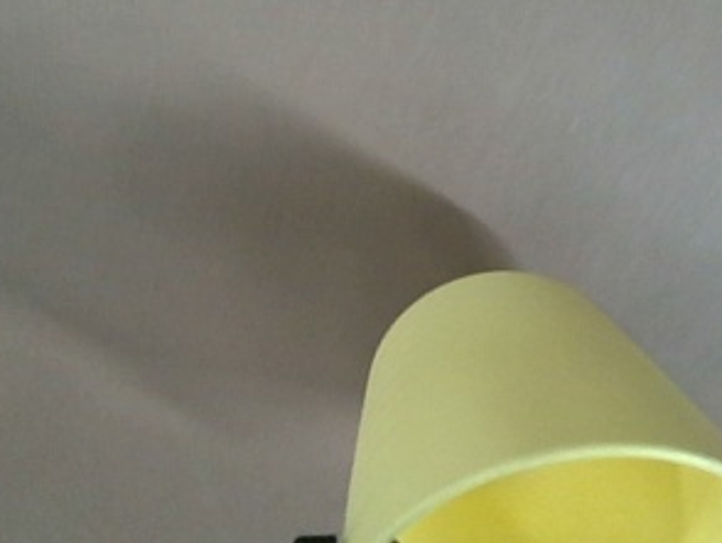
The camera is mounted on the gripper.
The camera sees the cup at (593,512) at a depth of 197mm.
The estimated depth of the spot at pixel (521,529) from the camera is 204mm.
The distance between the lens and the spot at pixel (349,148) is 221mm.
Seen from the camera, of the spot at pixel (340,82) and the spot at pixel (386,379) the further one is the spot at pixel (340,82).
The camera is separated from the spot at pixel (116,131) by 217mm.
